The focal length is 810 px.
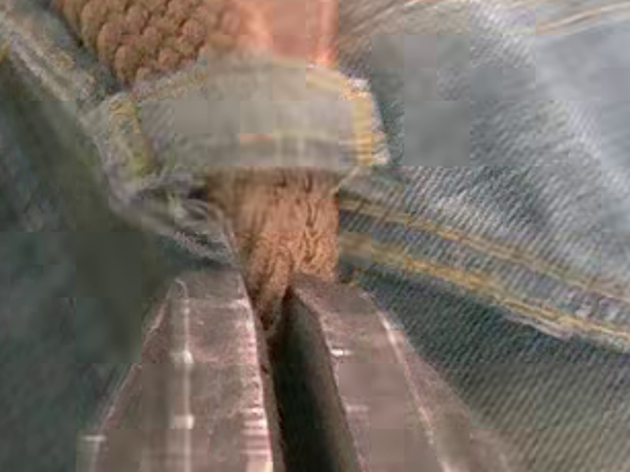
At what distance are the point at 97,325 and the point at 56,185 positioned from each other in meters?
0.02

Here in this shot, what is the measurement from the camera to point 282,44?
0.376 feet

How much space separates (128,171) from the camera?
0.11 metres

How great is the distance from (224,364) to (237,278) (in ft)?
0.06

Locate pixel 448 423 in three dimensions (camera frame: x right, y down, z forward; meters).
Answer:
(0.011, 0.016, 0.070)

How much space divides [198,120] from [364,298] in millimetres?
34

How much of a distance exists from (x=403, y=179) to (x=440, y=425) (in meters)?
0.06

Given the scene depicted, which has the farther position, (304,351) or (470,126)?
(470,126)

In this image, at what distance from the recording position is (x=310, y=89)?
0.359 ft

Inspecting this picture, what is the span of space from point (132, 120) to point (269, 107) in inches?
0.75

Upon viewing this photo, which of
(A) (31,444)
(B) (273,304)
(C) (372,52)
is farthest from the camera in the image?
(C) (372,52)

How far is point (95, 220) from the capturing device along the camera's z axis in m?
0.13

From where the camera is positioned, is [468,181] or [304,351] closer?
[304,351]

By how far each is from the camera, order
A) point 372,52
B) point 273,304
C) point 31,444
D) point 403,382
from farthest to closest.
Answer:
point 372,52 > point 31,444 > point 273,304 > point 403,382

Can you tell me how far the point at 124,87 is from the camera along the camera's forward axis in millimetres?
111

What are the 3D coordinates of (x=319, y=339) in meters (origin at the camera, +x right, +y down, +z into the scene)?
(0.000, 0.010, 0.078)

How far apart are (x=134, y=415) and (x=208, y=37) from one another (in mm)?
60

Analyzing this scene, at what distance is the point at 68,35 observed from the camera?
4.64 inches

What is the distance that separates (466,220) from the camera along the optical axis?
0.411 ft

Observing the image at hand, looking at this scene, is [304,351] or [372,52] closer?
[304,351]

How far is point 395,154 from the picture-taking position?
0.13m

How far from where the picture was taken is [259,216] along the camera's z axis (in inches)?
3.93

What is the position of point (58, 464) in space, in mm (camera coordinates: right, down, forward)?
(-38, 34, 118)
